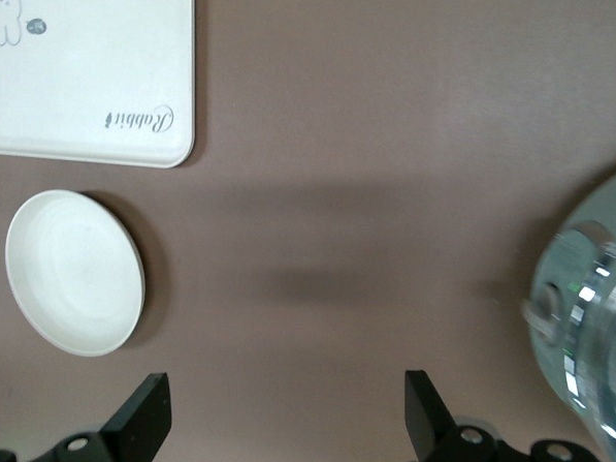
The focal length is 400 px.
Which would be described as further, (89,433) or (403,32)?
(403,32)

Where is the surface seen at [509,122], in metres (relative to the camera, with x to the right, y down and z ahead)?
(0.161, -0.087, 0.316)

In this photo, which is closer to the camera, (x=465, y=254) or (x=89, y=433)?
(x=89, y=433)

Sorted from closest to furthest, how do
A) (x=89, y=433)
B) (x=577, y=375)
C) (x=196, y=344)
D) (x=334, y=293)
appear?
(x=89, y=433) → (x=577, y=375) → (x=334, y=293) → (x=196, y=344)

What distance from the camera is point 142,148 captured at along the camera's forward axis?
0.42 meters

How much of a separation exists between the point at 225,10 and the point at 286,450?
0.46 meters

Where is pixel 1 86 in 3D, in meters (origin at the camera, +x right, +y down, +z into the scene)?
(-0.352, -0.166, 0.461)

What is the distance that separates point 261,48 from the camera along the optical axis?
36.6cm

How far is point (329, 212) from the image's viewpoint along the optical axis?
37.6 centimetres

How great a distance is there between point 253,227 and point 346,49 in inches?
7.35

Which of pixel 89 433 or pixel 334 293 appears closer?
pixel 89 433

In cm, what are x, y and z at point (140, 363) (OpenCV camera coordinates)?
(-20.3, 16.0, 48.3)

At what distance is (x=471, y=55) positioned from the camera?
0.32 metres

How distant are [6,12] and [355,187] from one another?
0.43 metres

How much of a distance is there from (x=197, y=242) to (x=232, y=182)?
78 millimetres

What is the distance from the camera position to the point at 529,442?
0.36 m

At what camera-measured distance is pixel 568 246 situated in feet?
0.88

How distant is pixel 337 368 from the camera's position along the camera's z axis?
1.324 feet

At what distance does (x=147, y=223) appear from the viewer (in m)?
0.44

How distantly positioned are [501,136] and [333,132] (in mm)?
140

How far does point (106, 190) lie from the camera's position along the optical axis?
1.476 ft

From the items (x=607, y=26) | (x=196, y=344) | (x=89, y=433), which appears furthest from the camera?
(x=196, y=344)

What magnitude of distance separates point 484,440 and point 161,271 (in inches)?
15.99
